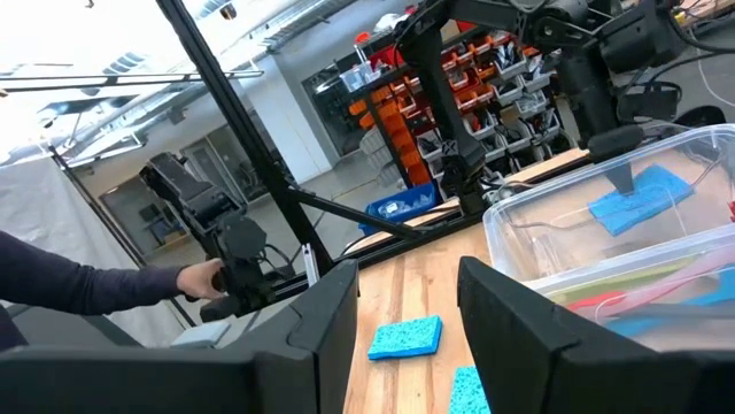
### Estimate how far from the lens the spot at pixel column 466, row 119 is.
221.5cm.

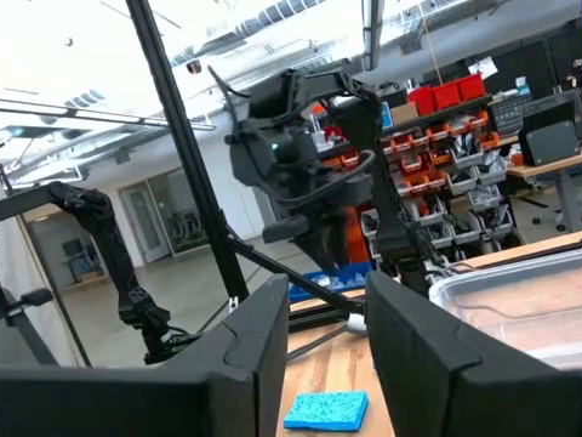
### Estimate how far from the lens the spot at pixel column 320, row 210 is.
49.9cm.

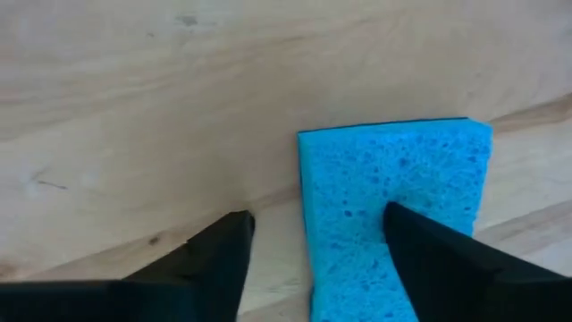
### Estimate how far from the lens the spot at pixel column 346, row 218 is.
9.1cm.

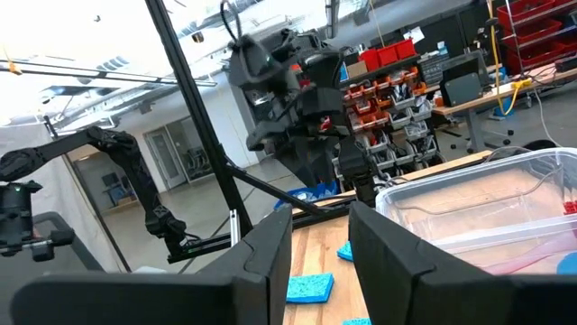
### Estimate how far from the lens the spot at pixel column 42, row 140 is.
222.6cm.

